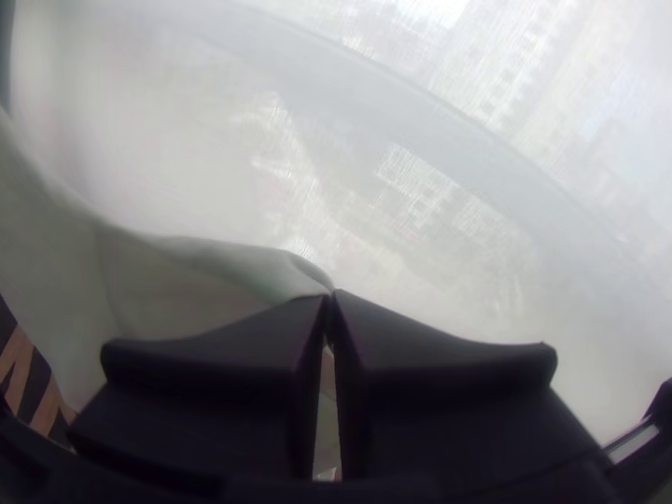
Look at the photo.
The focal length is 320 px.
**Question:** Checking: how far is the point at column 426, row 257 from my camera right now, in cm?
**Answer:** It's roughly 30.5 centimetres from the lens.

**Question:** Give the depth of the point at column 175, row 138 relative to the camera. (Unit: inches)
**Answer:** That's 12.0 inches.

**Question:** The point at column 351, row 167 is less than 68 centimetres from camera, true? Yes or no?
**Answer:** yes

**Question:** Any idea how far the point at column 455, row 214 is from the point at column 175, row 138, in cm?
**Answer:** 30.1 centimetres or so.

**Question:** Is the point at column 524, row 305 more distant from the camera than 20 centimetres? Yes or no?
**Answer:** yes

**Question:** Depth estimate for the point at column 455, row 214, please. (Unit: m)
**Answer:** 0.282 metres from the camera.

